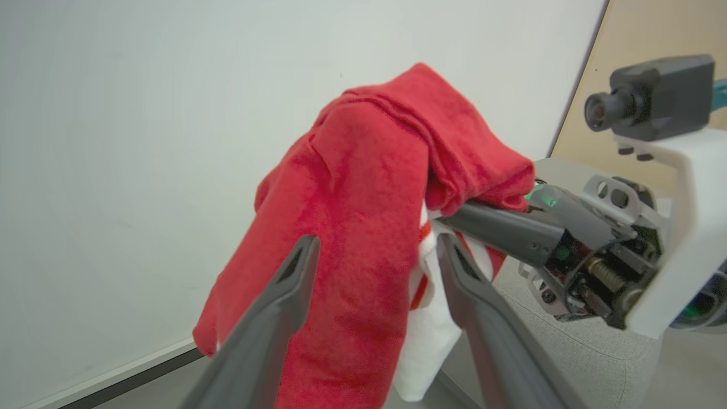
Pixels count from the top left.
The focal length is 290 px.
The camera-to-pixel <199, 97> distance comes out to 45.8 centimetres.
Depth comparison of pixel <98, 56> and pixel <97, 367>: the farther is pixel <97, 367>.
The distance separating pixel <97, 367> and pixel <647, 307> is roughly 75.7 centimetres.
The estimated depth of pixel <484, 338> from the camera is 6.5 centimetres.
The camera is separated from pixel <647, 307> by 10.4 centimetres.
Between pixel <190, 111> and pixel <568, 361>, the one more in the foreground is pixel <568, 361>.
